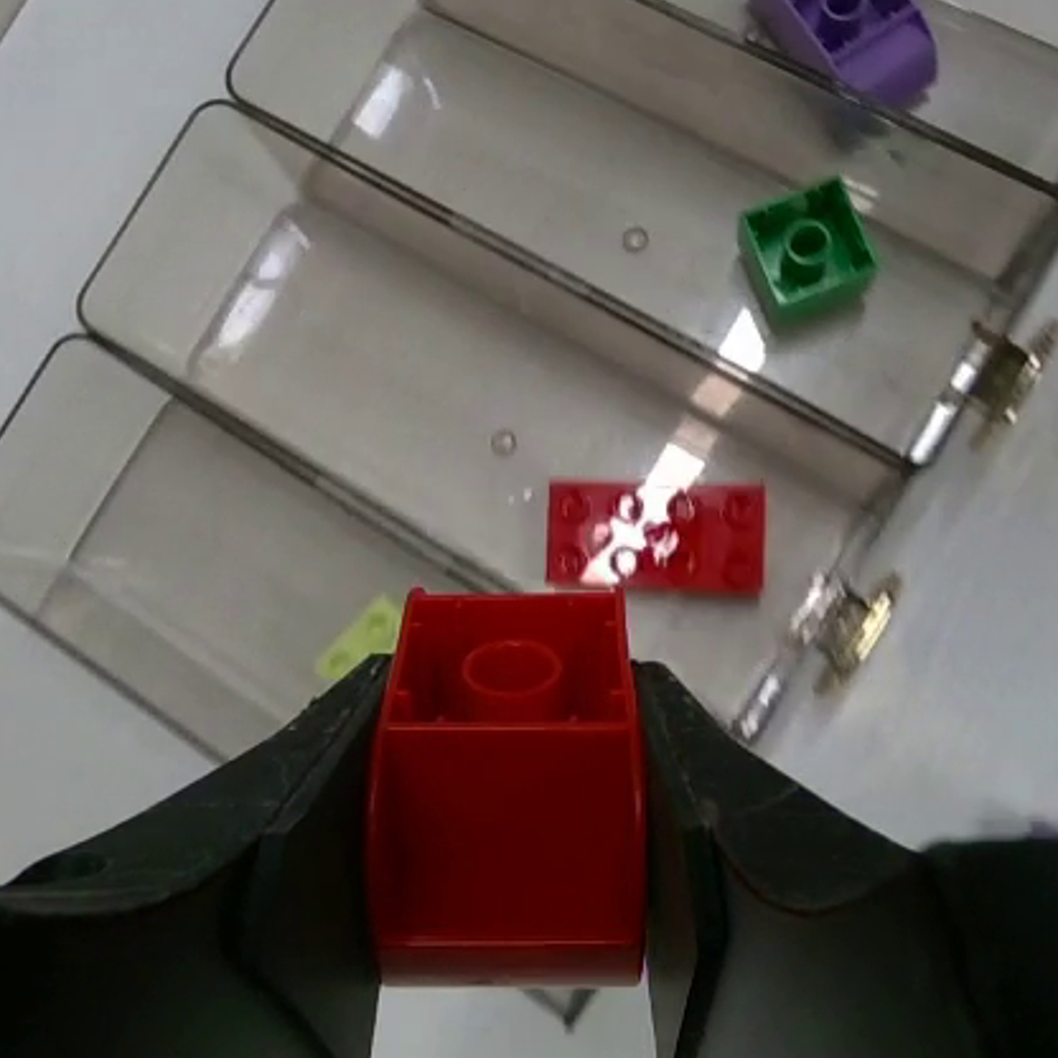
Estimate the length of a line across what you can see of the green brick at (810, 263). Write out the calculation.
Physical size ≈ 3.6 cm
Edges: (783, 196), (829, 308)
Apparent size = √((829 − 783)² + (308 − 196)²) = 121 px
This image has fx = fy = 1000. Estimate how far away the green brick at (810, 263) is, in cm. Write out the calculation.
Depth = focal length × physical size ÷ apparent size = 1000 × 3.6 ÷ 121 = 29.8 cm
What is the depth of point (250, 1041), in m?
0.073
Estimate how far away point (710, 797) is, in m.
0.090
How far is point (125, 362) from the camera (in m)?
0.280
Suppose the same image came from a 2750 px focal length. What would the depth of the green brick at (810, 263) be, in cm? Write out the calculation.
Depth = focal length × physical size ÷ apparent size = 2750 × 3.6 ÷ 121 = 81.8 cm
